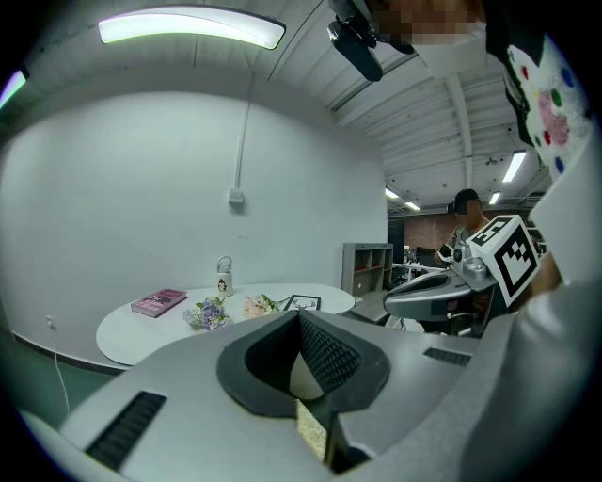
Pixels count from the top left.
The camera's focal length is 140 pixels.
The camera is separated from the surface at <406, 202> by 355.2 centimetres.
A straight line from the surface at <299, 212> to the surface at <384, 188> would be 142.4 centimetres long.
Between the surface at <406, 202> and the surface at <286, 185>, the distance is 424.2 centimetres.
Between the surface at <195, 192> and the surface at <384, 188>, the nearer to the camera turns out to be the surface at <195, 192>.
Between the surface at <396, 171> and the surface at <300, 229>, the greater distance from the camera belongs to the surface at <396, 171>.
